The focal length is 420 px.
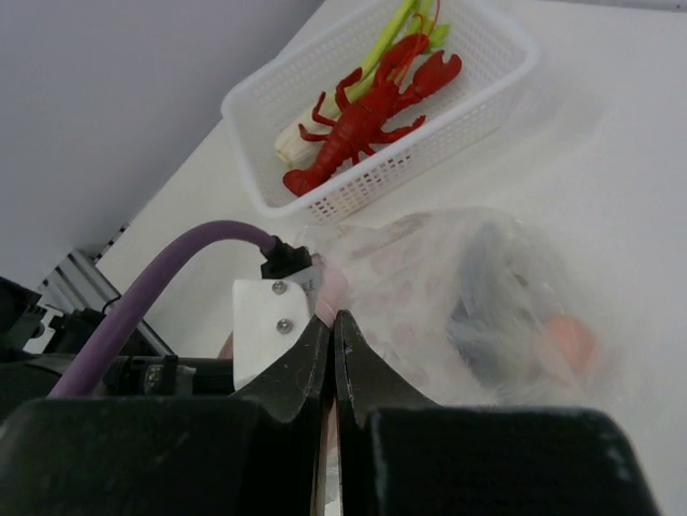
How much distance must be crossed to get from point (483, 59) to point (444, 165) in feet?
0.45

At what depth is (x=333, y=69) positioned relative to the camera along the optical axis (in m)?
0.61

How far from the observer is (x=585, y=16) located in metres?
0.56

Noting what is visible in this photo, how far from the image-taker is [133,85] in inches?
27.50

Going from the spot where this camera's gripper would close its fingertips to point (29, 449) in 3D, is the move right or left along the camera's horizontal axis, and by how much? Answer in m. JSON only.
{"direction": "left", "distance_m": 0.020}

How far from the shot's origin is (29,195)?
660 millimetres

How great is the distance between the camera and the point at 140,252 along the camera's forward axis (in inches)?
26.63

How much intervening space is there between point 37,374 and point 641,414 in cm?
41.6

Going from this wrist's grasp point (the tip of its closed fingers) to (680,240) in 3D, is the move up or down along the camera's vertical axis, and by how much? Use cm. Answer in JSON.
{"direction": "up", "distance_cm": 4.0}

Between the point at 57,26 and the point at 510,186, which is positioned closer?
the point at 510,186

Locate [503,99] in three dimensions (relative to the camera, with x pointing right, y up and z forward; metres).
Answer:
(0.177, 0.179, 0.461)

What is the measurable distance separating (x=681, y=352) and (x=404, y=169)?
0.32 metres

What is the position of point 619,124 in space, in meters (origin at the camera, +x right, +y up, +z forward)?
(0.313, 0.155, 0.470)

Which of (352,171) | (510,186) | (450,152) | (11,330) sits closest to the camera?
(11,330)

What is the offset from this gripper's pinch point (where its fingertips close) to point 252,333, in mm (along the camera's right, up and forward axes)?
(-32, -8, 14)

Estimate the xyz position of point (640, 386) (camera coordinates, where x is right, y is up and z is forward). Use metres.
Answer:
(0.253, -0.106, 0.354)

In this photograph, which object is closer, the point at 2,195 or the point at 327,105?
the point at 327,105

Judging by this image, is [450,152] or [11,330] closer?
[11,330]

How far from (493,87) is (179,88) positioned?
1.883ft

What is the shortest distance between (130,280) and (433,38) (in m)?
0.57

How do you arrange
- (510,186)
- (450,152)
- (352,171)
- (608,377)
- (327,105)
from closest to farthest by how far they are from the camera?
(608,377) < (352,171) < (510,186) < (450,152) < (327,105)

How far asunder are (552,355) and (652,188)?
21.3 cm

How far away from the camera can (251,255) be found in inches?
23.04

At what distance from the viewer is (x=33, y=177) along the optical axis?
2.145 ft

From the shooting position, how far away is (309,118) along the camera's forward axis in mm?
575

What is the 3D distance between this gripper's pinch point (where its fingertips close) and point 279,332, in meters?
0.03

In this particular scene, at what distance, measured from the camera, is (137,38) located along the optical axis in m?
0.67
